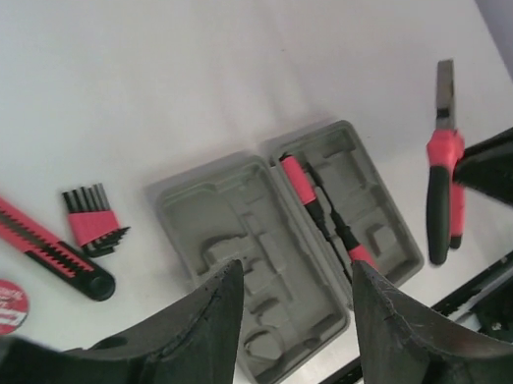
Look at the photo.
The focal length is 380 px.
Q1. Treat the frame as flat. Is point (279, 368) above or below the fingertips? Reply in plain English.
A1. Point (279, 368) appears below the fingertips in the frame.

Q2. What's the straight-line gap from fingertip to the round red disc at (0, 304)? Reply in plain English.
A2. I estimate 25.5 centimetres.

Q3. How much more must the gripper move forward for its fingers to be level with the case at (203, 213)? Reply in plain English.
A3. 16.1 centimetres ahead.

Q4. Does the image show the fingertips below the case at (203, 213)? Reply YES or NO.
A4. YES.

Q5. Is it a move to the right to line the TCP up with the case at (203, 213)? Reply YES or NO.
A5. NO

